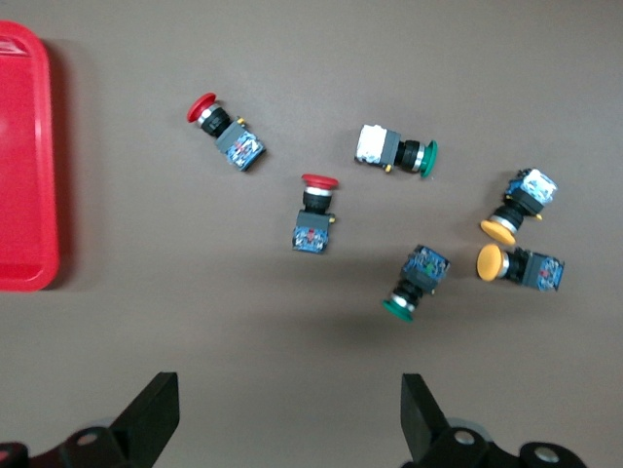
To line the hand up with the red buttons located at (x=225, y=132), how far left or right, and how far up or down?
The lateral and vertical move bringing the gripper in line with the red buttons located at (x=225, y=132) is 7.7 cm left and 14.7 cm up.
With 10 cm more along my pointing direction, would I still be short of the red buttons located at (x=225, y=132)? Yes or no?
yes
